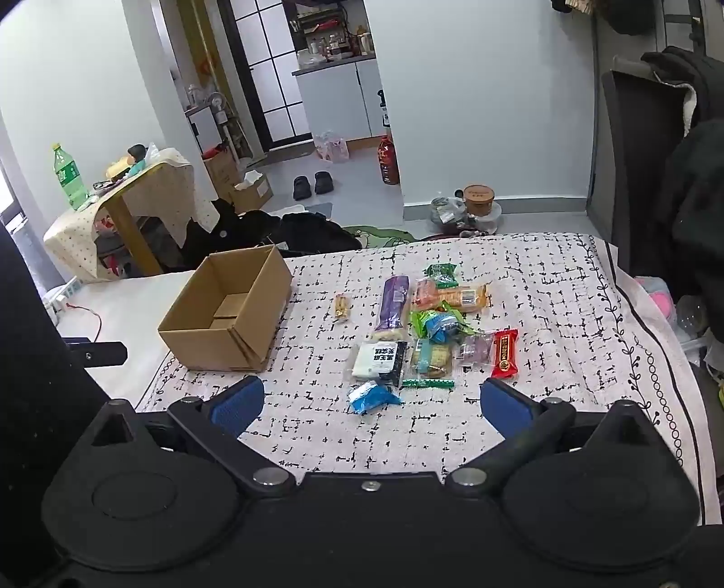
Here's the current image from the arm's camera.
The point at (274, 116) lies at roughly 290 centimeters from the camera.
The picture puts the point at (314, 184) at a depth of 218 centimeters.
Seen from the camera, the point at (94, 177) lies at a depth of 142 centimeters.
